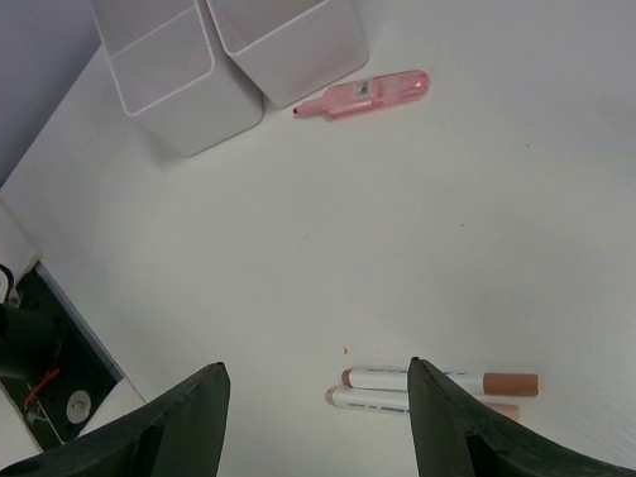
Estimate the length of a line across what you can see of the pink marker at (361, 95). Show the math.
Real span: about 11.6 cm
Edges: (293, 111), (429, 81)
Span in pixels = sqrt((429 - 293)^2 + (111 - 81)^2) = 139 px
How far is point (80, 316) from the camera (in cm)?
48.5
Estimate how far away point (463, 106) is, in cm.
35.9
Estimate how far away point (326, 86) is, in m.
0.422
